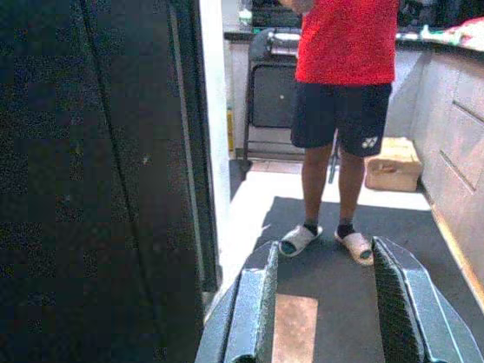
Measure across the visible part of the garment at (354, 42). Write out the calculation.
Real span ≈ 29.5 cm
Edges: (300, 42), (394, 42)
Span in the image = 394 − 300 = 94 px
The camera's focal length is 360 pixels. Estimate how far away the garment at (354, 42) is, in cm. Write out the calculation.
Distance = focal length × real span ÷ span in the image = 360 × 29.5 ÷ 94 = 113.0 cm
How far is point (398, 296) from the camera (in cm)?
8.5
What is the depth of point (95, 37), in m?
0.21
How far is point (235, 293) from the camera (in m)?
0.08
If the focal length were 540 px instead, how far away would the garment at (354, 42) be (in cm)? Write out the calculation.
Distance = focal length × real span ÷ span in the image = 540 × 29.5 ÷ 94 = 169.5 cm
